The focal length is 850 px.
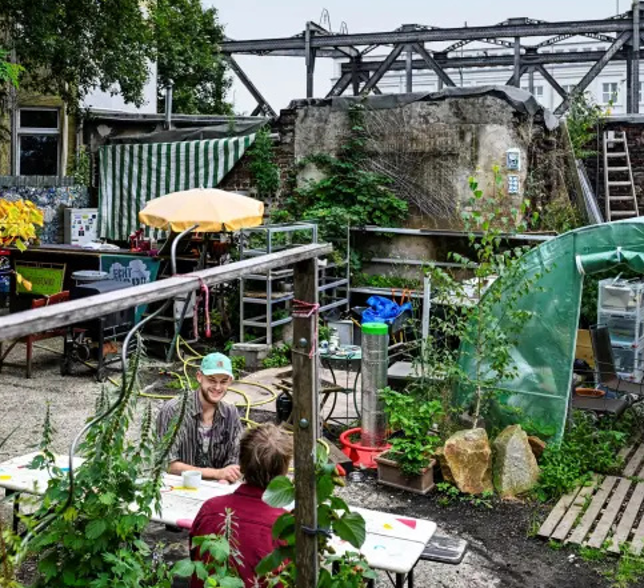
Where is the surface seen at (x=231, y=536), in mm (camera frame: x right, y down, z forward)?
(-373, 997, 3530)

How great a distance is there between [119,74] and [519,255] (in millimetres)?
9455

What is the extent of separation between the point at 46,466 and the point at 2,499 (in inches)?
108

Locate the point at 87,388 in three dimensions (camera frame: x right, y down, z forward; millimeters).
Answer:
(-2708, 1090, 9829)

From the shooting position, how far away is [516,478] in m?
6.87

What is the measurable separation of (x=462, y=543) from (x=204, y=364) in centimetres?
184

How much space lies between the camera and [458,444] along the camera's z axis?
6.84 metres

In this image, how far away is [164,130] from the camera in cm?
1768

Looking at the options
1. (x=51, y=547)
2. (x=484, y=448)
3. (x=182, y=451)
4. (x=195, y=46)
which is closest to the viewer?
(x=51, y=547)

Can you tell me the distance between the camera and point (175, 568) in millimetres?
3162

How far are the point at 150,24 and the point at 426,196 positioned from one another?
6251 mm

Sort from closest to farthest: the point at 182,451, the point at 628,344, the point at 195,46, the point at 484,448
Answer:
the point at 182,451 < the point at 484,448 < the point at 628,344 < the point at 195,46

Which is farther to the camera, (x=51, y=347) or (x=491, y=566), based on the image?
(x=51, y=347)

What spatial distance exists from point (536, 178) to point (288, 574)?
36.9 ft

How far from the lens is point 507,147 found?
43.0ft

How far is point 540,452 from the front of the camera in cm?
730

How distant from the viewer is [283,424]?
7.83m

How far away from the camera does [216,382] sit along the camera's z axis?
5288 millimetres

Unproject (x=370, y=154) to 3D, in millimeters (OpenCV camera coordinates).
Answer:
(796, -2323, 14025)

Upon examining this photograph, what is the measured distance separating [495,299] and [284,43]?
481 inches

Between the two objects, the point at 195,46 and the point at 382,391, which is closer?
the point at 382,391

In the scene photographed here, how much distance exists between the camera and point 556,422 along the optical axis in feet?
24.4

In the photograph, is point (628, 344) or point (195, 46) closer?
point (628, 344)
